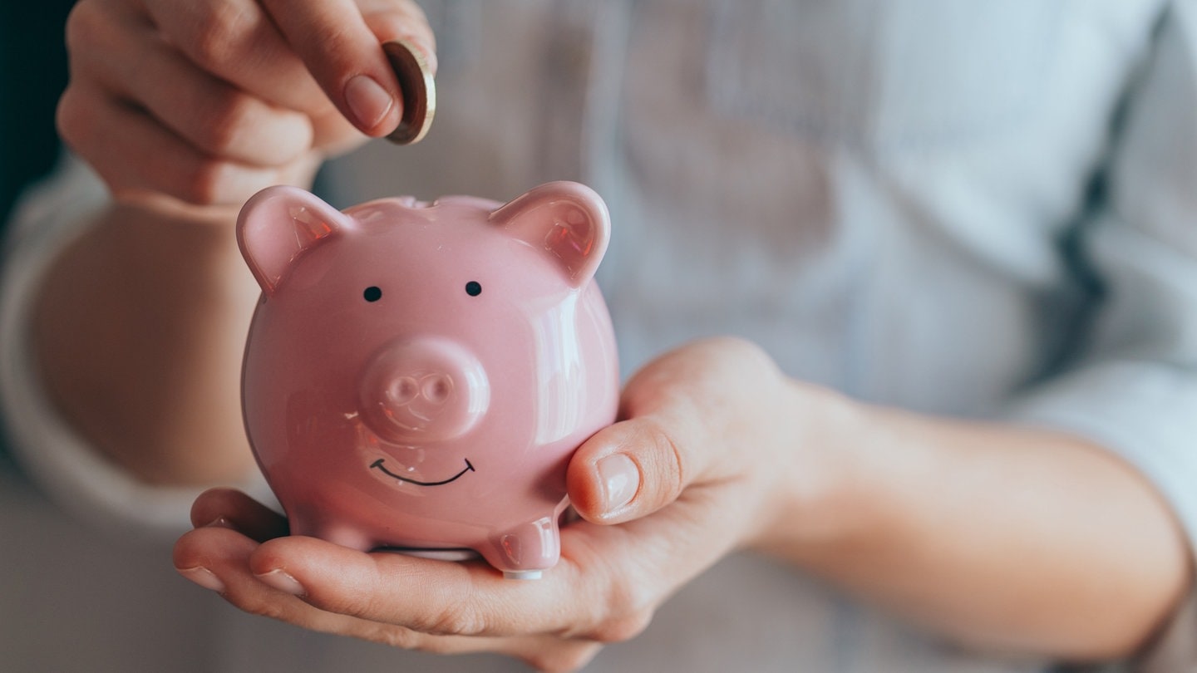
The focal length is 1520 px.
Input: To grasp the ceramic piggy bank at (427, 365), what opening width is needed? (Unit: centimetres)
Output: 10.0 centimetres.
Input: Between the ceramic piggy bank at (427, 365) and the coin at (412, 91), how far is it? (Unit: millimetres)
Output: 75 millimetres.
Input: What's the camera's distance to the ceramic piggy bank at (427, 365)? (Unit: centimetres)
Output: 35.7 centimetres.
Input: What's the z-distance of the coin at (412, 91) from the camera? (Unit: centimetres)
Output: 38.6 centimetres.
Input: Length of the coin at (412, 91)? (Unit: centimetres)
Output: 2.5 centimetres.
